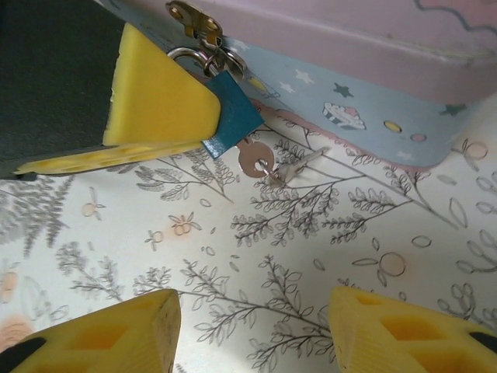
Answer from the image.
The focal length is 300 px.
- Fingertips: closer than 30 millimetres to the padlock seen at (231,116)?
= No.
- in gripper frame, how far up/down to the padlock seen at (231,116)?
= Up by 48 millimetres.
